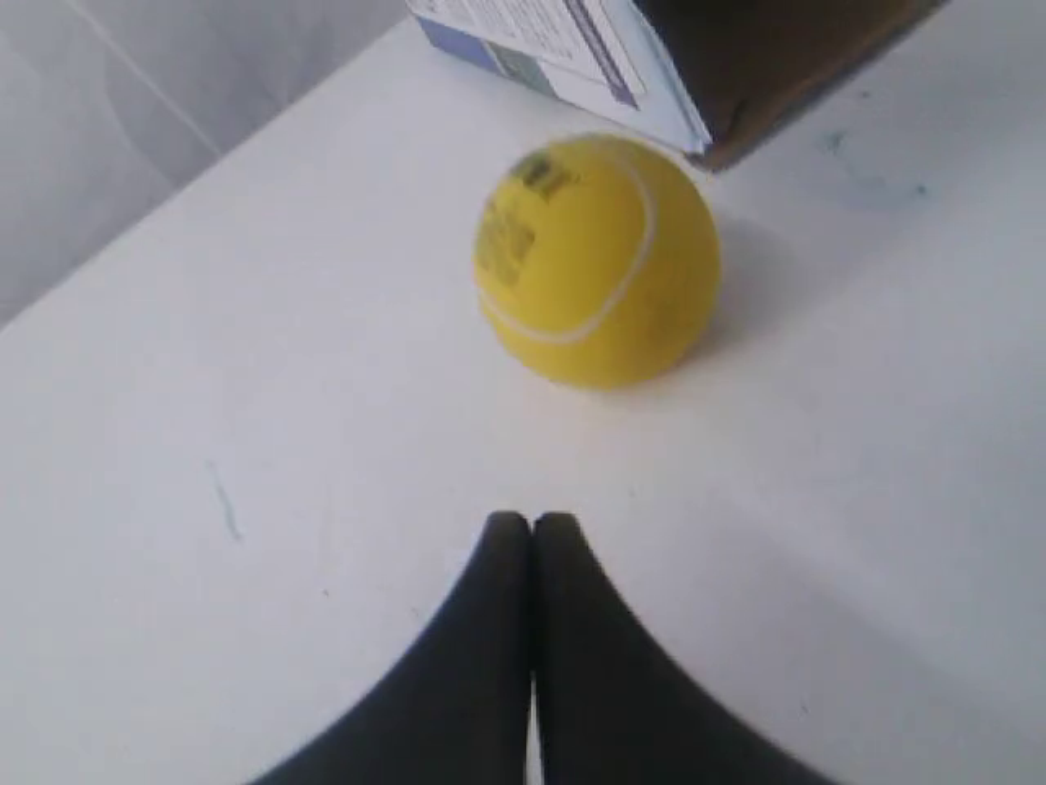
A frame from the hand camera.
<question>Is the ball narrow enough for the robot's fingers, which open to 2.8 cm? Return a boolean.</question>
<answer>false</answer>
<question>Which way in the image, up or down, should the robot move the ball to put it at the box at pixel 698,74?</question>
<answer>up</answer>
